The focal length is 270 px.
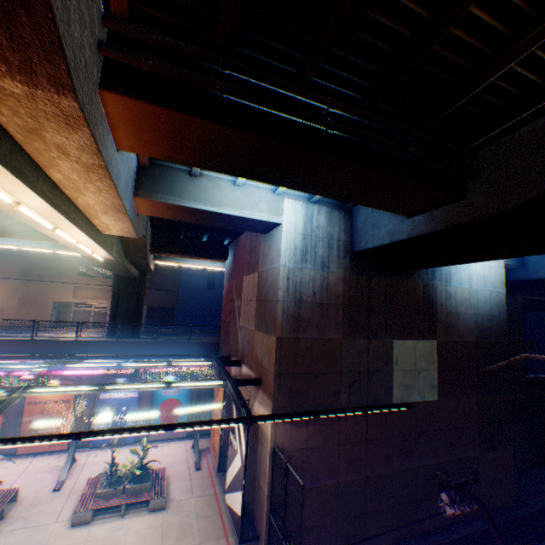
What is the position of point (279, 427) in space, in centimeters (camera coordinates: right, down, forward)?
(29, 626, 1097)

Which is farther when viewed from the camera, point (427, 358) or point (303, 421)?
point (427, 358)

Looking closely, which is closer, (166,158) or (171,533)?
(166,158)

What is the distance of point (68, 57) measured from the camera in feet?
11.5

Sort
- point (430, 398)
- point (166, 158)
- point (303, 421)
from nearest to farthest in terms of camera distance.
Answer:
point (166, 158)
point (303, 421)
point (430, 398)

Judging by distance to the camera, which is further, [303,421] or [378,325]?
[378,325]

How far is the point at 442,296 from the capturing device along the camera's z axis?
49.2ft

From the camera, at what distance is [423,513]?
13.1 meters

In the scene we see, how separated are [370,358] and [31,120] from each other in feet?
44.9

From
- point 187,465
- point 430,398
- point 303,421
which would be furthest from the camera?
point 187,465

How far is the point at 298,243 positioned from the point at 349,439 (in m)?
8.96

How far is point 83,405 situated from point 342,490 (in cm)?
1599

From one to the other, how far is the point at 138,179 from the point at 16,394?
325 inches

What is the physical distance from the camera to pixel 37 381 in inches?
410

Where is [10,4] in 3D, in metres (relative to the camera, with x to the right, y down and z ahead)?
(-2.84, -2.91, 2.96)

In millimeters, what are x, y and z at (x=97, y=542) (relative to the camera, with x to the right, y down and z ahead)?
(-7360, 11336, 11461)

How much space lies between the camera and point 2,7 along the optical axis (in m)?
2.97

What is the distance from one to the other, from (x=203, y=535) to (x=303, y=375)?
8517 mm

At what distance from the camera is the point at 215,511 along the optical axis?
44.4ft

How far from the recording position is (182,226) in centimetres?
1873

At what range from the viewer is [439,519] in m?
13.5

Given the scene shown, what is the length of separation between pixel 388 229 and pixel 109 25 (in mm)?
10086

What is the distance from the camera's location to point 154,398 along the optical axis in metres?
19.9
